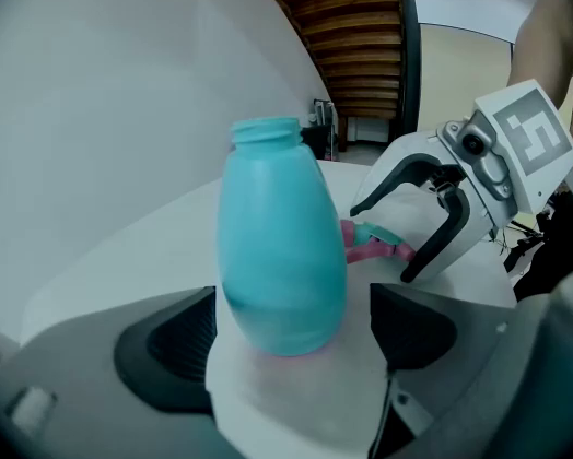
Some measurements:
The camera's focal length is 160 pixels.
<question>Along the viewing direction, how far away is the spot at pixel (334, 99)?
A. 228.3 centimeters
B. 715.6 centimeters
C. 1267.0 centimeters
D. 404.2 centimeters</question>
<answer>A</answer>
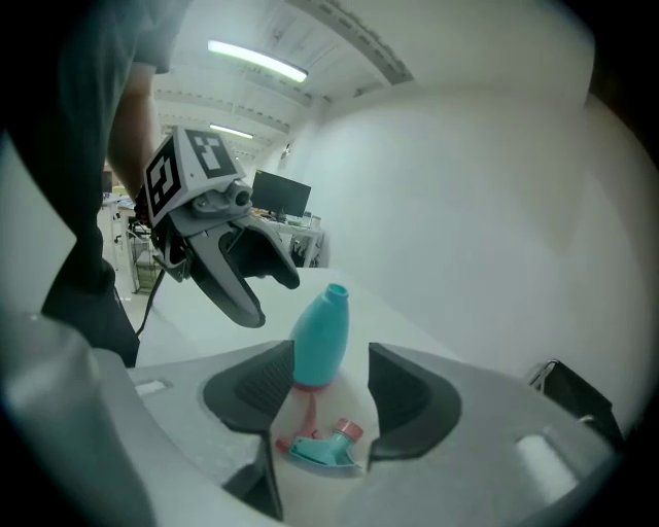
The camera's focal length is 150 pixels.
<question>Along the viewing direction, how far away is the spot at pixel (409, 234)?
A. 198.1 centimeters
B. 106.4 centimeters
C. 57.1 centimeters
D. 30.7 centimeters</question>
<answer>B</answer>
